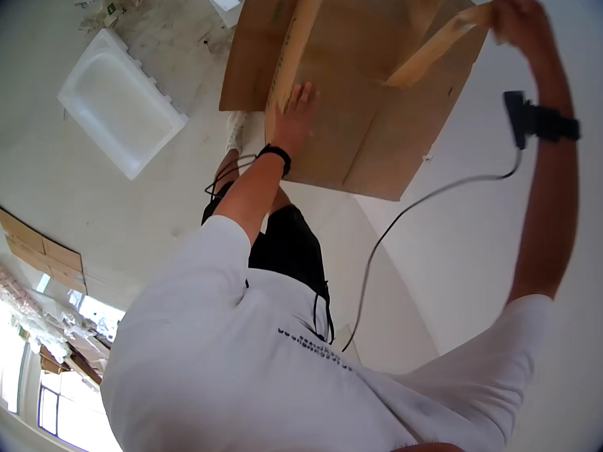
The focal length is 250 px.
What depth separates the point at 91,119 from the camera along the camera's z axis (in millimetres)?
801

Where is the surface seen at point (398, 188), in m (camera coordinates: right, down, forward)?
(0.336, -0.129, 0.802)

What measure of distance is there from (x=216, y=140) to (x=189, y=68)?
1.320 ft

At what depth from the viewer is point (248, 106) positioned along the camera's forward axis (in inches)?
40.00

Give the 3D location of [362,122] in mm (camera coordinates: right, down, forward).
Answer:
(167, -284, 618)

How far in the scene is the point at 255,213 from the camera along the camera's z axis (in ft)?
1.220

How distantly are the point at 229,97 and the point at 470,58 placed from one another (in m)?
0.937

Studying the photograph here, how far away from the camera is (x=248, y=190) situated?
1.230 ft

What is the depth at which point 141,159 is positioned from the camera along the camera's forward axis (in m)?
1.030

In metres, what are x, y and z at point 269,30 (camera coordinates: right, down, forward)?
(-0.138, -0.811, 0.781)

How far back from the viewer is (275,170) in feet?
1.442

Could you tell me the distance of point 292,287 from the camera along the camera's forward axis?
1.771 feet

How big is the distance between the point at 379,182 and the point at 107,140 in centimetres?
125.2

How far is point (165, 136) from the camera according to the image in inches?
40.48

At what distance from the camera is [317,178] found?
2.349 ft
